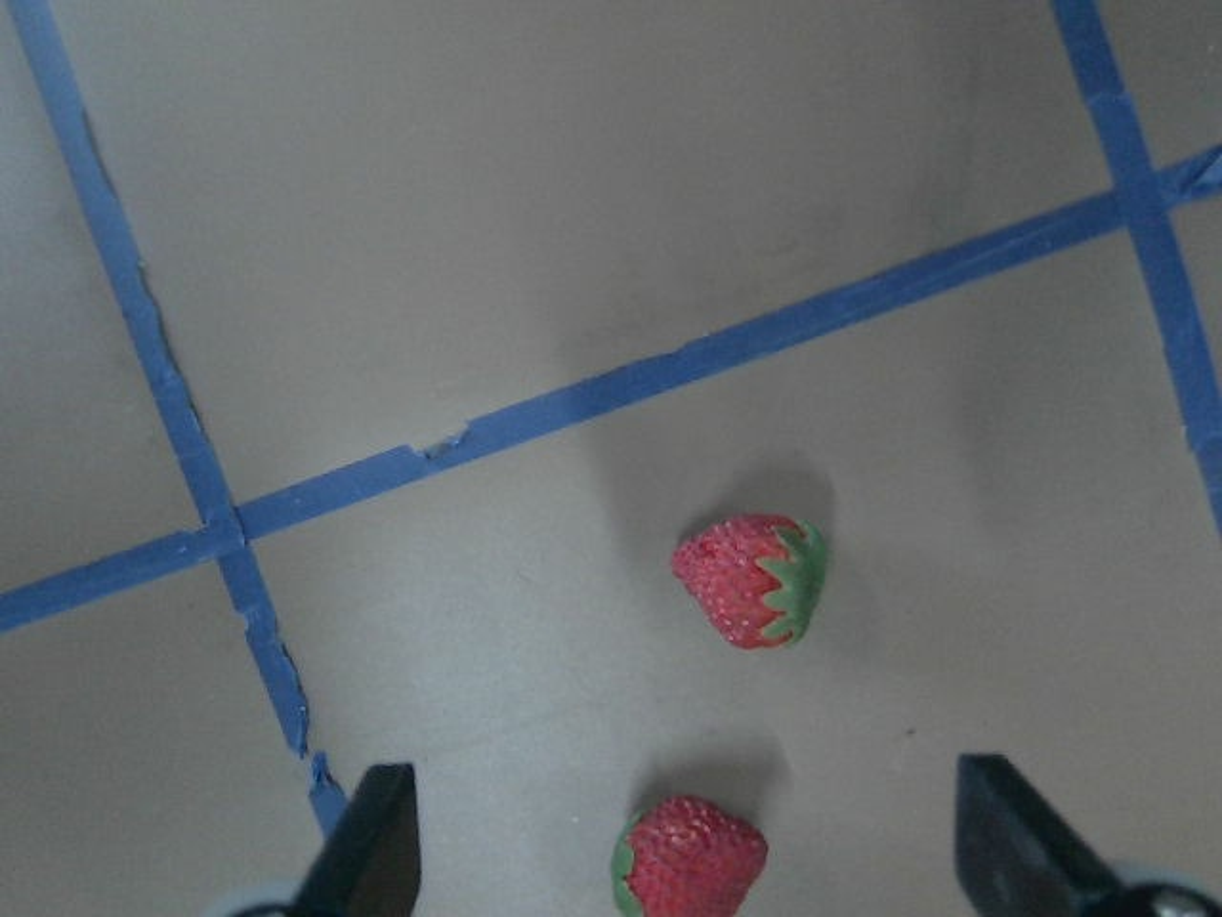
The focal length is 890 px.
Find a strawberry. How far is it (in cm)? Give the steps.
Location: (690, 860)
Opposite edges: (613, 856), (764, 856)
Size in pixels = 764 - 613 = 151 px
Physical size ~ 3.7 cm
Distance from the camera = focal length * physical size / size in pixels = 890 * 3.7 / 151 = 21.8 cm
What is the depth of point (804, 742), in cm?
23.0
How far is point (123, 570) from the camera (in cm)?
23.4
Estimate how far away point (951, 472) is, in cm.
22.1
